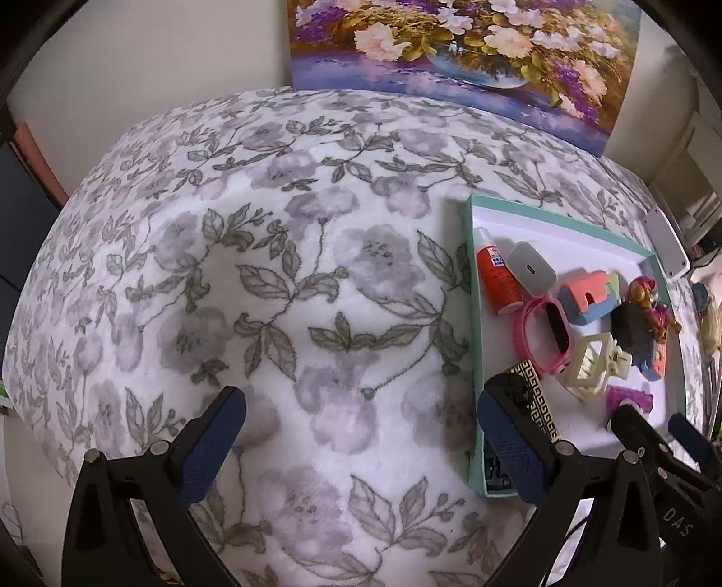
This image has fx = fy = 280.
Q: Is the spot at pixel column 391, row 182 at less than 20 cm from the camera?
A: no
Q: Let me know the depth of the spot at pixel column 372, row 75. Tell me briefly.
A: The camera is 33.1 cm from the spot at pixel column 372, row 75.
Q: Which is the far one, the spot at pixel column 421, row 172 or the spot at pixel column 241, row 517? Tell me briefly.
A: The spot at pixel column 421, row 172 is deeper.
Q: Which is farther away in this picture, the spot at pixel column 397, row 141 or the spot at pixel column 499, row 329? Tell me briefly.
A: The spot at pixel column 397, row 141 is further.
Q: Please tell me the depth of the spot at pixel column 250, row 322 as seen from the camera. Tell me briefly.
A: Roughly 19.9 cm from the viewpoint.
